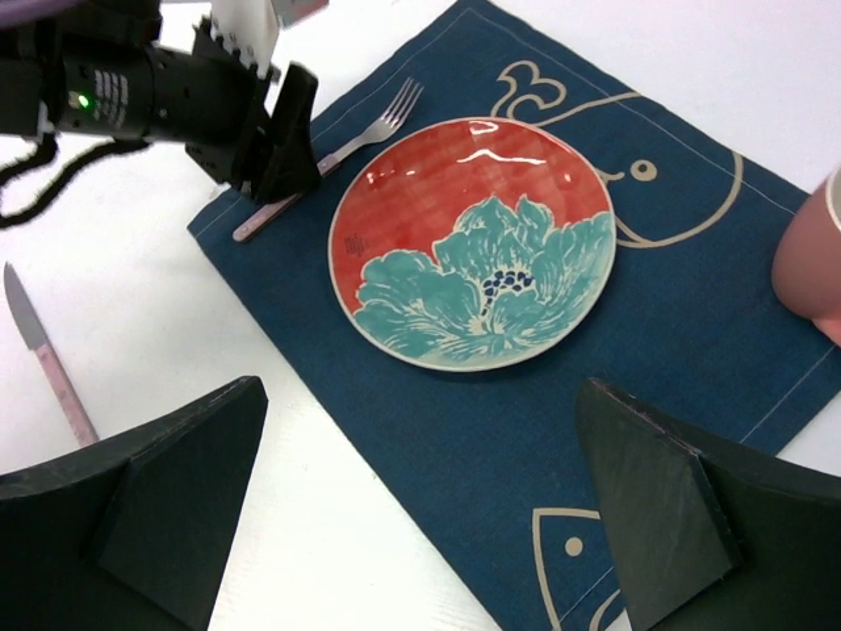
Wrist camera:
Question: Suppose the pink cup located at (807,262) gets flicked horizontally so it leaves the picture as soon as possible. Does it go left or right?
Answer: right

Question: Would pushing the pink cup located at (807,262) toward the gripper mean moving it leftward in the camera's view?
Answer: yes

